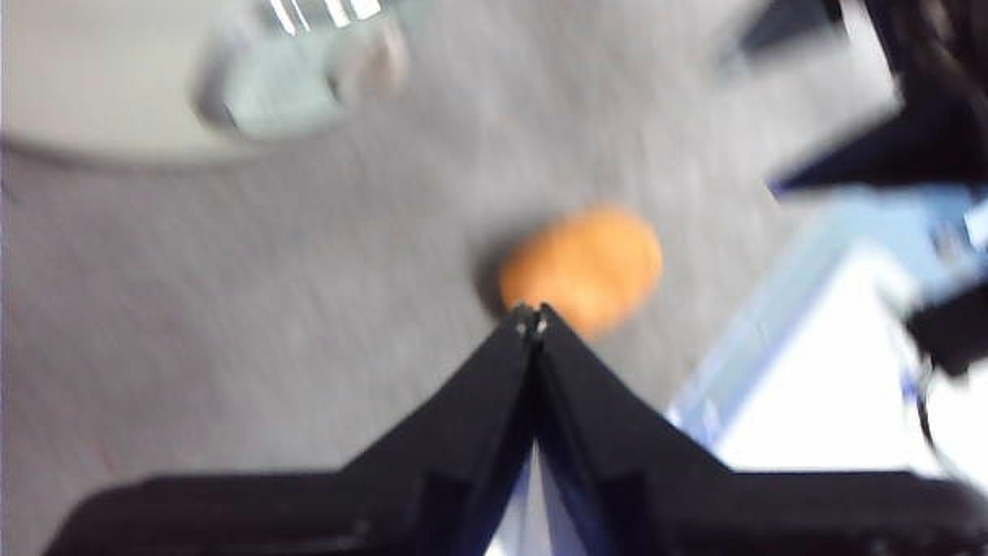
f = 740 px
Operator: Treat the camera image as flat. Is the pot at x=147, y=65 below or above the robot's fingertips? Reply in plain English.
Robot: The pot at x=147, y=65 appears above the robot's fingertips in the camera image.
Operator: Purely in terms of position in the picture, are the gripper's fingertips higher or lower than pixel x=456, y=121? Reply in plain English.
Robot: In the picture, the gripper's fingertips appear lower than pixel x=456, y=121.
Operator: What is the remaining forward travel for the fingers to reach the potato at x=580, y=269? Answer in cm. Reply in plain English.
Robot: The gripper's remaining advance to be level with the potato at x=580, y=269 is 21.1 cm.
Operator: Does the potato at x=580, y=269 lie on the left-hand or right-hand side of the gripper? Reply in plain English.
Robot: To bring the tool in line with the potato at x=580, y=269, nudge it right.
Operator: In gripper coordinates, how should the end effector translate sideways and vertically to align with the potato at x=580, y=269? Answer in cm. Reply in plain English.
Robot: To center the potato at x=580, y=269 on the tool axis, the gripper moves 2.4 cm right and 9.7 cm down.
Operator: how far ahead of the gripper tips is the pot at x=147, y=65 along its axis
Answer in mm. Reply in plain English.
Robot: For the fingertips to be even with the pot at x=147, y=65, the arm must advance 133 mm.
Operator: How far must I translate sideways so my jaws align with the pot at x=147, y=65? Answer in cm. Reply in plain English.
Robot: I need to move sideways to line up with the pot at x=147, y=65, and the move is 13.0 cm left.
